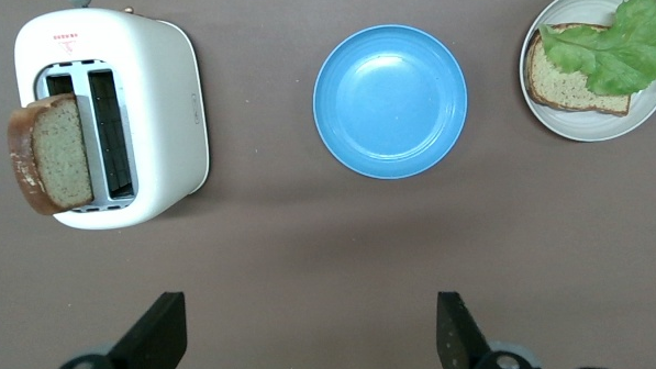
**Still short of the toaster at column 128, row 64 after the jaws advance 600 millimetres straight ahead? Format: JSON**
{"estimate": false}

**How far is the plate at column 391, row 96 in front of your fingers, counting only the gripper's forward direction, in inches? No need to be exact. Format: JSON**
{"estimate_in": 16}

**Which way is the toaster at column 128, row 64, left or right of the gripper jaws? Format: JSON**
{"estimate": "left"}

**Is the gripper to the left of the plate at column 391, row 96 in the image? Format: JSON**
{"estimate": true}

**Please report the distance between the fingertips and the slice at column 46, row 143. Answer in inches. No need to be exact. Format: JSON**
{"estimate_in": 13}

